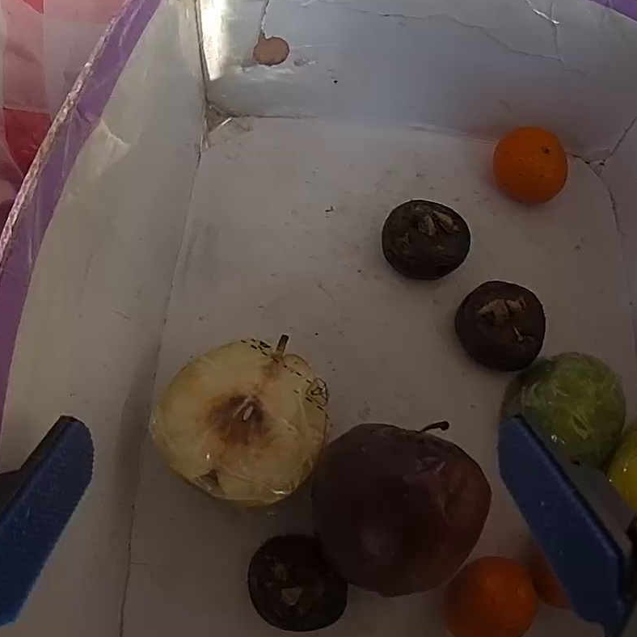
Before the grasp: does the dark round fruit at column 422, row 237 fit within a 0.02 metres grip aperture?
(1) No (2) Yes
(1)
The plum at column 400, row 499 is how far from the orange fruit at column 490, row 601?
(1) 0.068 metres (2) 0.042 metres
(1)
